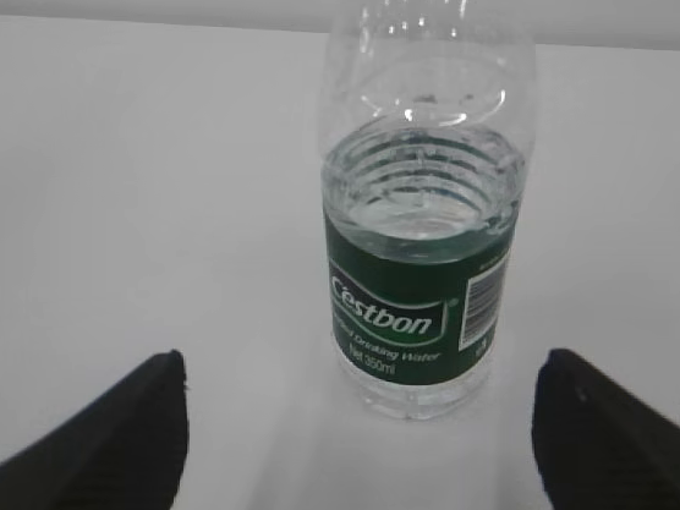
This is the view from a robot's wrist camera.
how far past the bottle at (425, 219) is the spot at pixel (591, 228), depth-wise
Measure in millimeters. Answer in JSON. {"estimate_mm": 131}
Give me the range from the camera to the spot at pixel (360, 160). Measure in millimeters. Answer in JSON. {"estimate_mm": 151}
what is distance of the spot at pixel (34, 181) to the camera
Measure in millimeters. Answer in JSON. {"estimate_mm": 335}
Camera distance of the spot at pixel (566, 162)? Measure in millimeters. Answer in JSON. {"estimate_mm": 326}
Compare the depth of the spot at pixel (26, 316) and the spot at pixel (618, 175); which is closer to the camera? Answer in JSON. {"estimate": "spot at pixel (26, 316)"}
